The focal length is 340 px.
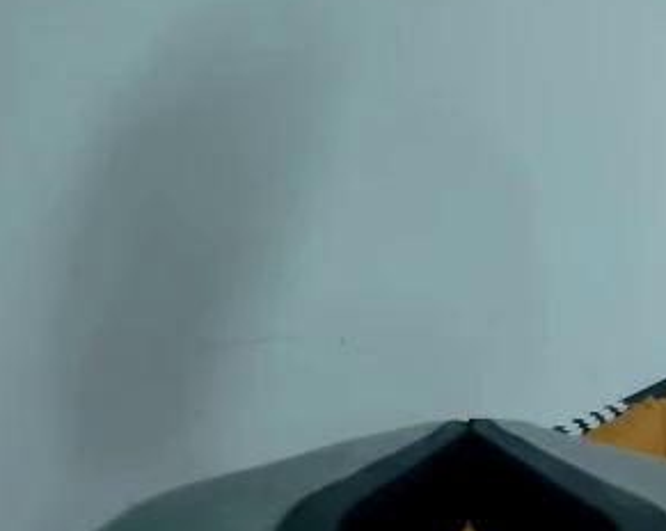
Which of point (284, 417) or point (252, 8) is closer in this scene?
point (252, 8)

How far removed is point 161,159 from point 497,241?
0.522 meters

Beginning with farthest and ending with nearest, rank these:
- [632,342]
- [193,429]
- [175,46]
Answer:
[632,342] → [193,429] → [175,46]

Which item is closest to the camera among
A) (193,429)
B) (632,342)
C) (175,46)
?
(175,46)

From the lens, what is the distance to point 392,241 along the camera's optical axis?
1.715 feet

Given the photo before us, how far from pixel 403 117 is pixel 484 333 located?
0.395 meters

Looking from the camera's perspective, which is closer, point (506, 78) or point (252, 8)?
point (252, 8)

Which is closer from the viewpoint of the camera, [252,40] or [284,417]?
[252,40]

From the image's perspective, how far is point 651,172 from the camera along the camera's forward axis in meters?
0.595

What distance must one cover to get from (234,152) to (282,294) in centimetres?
19.8

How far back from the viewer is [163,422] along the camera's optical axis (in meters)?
0.487

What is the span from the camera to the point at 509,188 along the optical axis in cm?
54.1

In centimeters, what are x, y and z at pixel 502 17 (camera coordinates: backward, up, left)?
(-48.3, 45.1, -26.4)

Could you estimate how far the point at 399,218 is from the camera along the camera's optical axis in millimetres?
520

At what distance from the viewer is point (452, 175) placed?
521mm

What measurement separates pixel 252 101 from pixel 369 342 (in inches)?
14.97

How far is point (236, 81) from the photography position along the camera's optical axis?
0.449 meters

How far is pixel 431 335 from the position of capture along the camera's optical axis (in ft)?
1.826

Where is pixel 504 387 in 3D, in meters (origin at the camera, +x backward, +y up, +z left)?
(-0.595, -0.247, -0.319)

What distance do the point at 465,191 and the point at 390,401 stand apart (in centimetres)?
37.4

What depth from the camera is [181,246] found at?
0.469 meters

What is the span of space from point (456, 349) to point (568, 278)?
294mm

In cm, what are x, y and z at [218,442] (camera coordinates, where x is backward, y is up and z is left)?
(-50.9, -25.6, 18.1)
